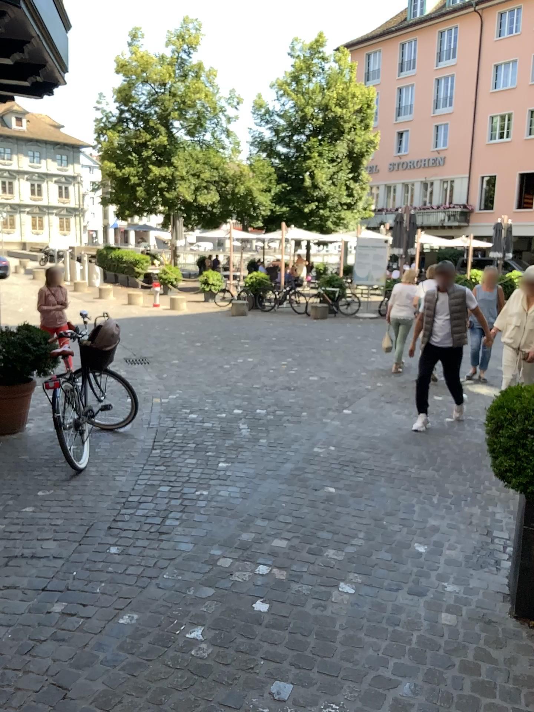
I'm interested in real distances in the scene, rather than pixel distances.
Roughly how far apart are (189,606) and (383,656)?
931mm

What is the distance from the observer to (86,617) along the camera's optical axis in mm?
2740

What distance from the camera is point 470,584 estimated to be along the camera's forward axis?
311 cm

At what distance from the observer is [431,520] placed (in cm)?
390

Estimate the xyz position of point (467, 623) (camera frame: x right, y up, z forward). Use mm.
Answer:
(918, -1241, 2758)

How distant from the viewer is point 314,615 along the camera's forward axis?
2.81 m

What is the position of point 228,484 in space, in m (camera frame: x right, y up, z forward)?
(-0.30, -0.97, 4.45)

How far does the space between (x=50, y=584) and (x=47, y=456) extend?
6.80 ft

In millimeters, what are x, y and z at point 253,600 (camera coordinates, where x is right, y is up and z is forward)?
(-73, -1203, 2914)

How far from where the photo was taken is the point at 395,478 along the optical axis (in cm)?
464

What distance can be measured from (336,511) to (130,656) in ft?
6.04

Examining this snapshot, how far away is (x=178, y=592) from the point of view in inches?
117

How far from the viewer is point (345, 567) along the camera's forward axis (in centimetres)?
325

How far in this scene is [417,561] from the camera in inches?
131

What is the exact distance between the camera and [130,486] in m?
4.34
